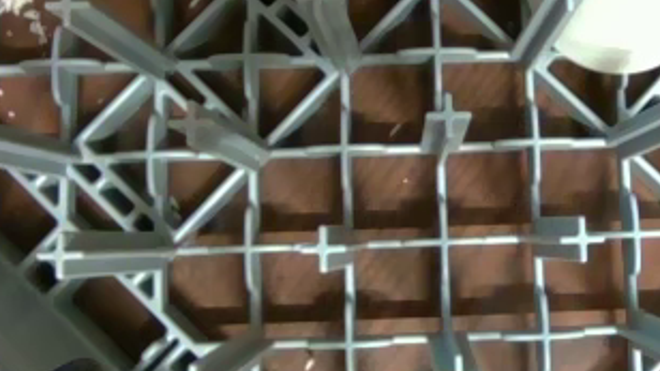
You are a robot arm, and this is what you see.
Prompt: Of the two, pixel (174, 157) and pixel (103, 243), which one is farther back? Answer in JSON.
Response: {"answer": "pixel (174, 157)"}

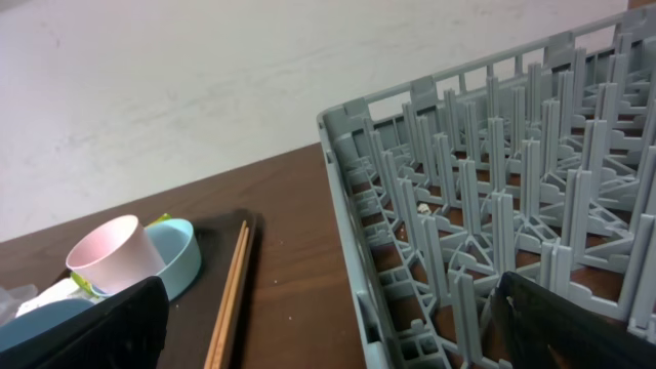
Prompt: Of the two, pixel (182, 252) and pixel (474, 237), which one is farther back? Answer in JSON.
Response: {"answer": "pixel (182, 252)"}

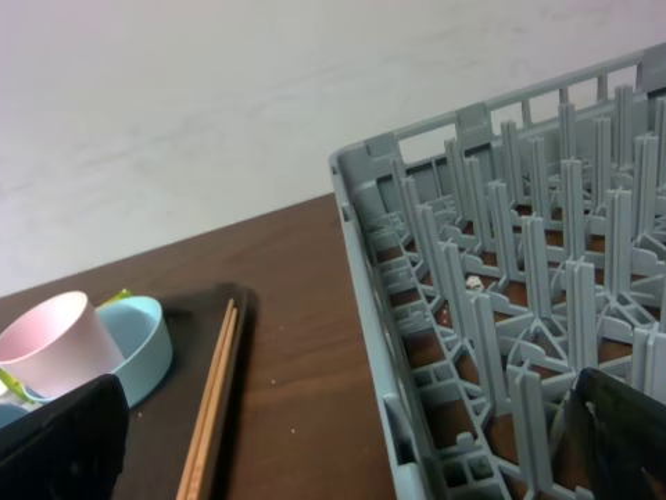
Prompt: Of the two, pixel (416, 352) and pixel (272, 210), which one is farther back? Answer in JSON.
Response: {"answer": "pixel (272, 210)"}

